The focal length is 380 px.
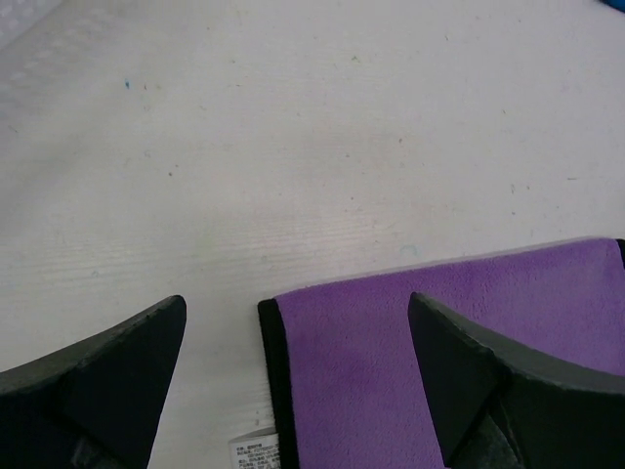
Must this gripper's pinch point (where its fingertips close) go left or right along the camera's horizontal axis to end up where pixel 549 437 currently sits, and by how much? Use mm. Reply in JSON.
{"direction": "right", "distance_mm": 47}

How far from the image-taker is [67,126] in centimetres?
22.4

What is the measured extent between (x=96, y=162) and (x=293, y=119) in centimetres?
12.7

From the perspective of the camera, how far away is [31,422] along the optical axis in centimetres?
6.6

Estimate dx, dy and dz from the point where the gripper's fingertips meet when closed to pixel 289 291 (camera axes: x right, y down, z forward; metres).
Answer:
(-0.011, 0.010, 0.095)

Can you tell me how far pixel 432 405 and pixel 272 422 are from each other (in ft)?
0.448

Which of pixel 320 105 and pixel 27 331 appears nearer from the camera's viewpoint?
pixel 27 331

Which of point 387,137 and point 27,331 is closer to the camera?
point 27,331

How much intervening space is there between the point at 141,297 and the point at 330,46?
21.6 centimetres

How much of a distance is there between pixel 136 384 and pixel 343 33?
0.893 feet

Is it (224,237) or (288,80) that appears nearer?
(224,237)

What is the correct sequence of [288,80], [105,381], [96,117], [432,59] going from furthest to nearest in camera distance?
1. [432,59]
2. [288,80]
3. [96,117]
4. [105,381]

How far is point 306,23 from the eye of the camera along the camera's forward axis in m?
0.276

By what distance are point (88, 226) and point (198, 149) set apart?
0.079m

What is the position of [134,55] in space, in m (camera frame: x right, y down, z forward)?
(-0.118, -0.117, 0.241)

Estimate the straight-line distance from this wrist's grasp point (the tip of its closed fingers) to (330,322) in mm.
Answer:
100

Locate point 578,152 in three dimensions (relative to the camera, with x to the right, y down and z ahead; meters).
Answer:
(0.224, -0.073, 0.325)

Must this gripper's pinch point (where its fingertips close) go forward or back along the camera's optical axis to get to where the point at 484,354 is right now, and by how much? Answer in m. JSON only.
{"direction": "back", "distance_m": 0.061}

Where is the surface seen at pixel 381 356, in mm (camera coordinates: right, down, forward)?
(41, 77, 247)

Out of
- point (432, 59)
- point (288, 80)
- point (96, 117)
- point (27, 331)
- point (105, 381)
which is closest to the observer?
point (105, 381)

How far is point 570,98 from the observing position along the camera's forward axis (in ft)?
1.091

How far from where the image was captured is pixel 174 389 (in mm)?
217

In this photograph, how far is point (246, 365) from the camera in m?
0.229

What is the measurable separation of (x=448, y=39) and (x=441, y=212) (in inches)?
5.76

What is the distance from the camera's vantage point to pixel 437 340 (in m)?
0.118

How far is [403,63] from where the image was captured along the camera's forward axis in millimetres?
293

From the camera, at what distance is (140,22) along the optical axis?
245 mm
